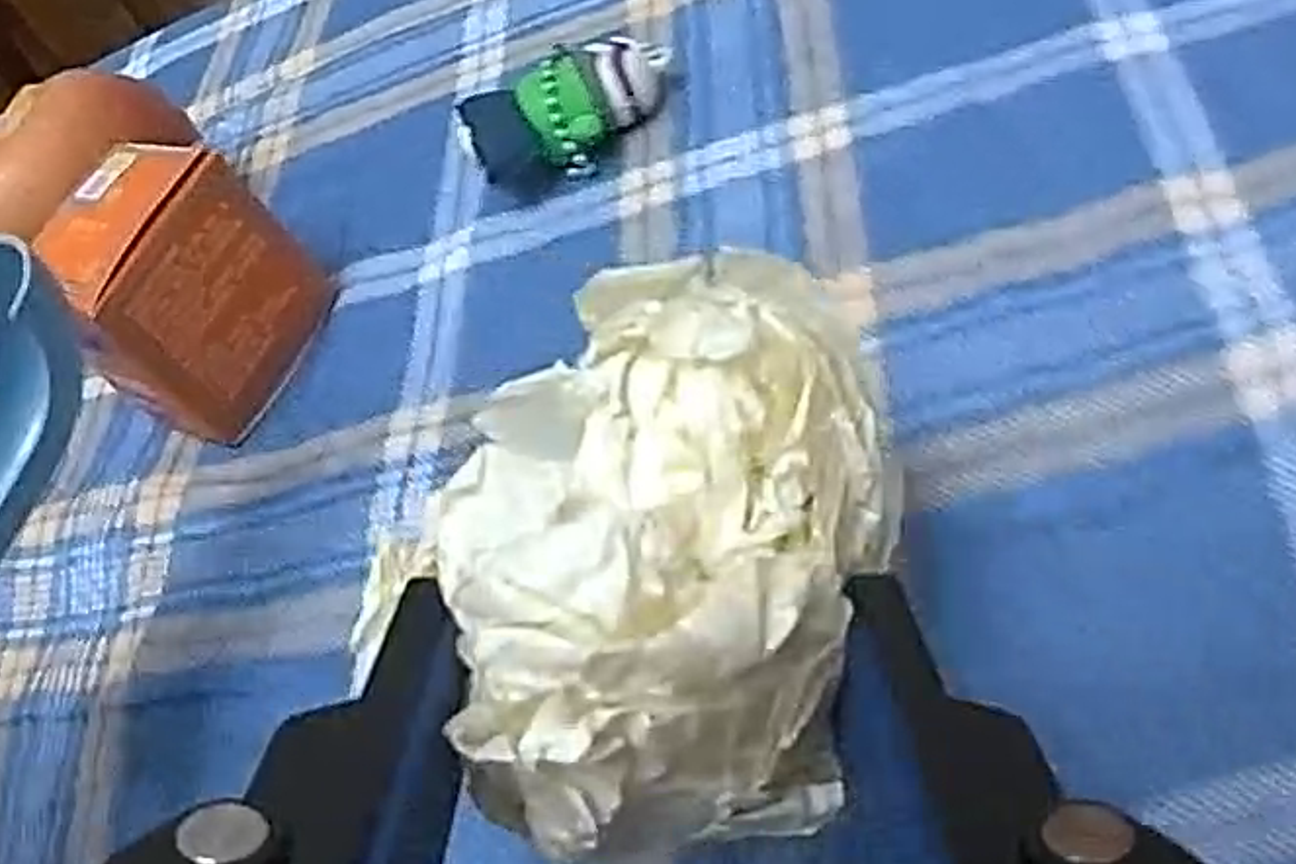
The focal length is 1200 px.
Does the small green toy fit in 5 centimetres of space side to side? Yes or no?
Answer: yes
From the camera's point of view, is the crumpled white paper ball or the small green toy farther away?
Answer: the small green toy
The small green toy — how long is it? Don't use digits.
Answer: four centimetres
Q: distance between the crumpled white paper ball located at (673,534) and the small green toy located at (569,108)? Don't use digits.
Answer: fifteen centimetres
